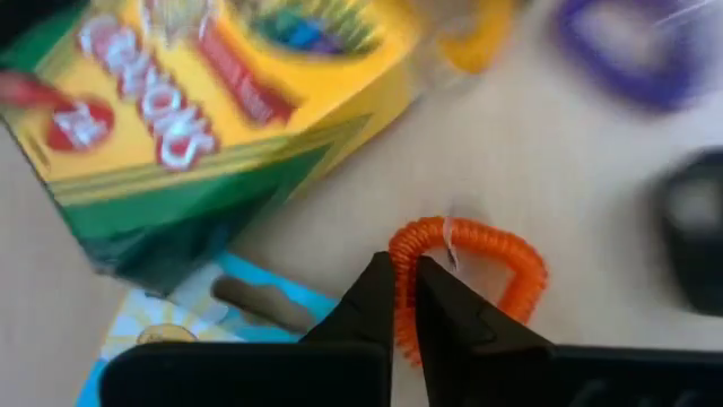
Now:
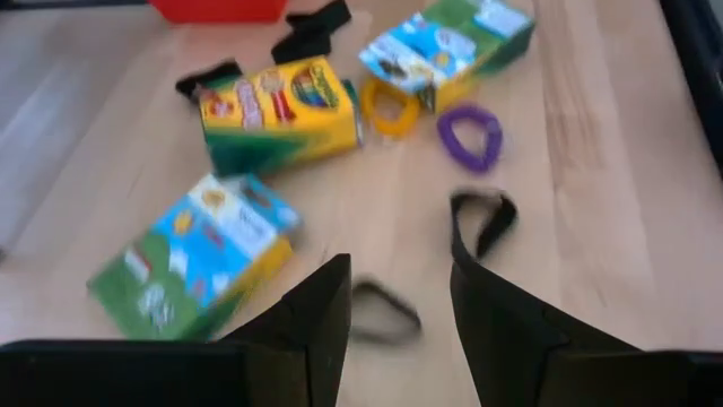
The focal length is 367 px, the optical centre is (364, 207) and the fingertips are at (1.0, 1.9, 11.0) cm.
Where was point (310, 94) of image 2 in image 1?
[295, 31]
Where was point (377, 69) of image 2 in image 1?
out of view
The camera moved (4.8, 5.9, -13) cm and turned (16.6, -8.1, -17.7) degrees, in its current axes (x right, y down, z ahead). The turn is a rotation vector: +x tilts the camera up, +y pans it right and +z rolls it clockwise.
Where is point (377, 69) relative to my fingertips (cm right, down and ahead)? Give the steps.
Match in image 1: out of view, so can't triangulate
Depth: about 25.3 cm
Right of the camera = (x - centre x) * depth / focal length = (377 - 364) * 25.3 / 367 = 0.9 cm
Down from the camera = (y - centre y) * depth / focal length = (69 - 207) * 25.3 / 367 = -9.5 cm
From the fingertips = (right, down, depth) - fingertips = (0.9, -9.5, 25.3) - (1.0, 1.9, 11.0) = (-0.1, -11.4, 14.3) cm
Would closing now pinch that exact spot? no
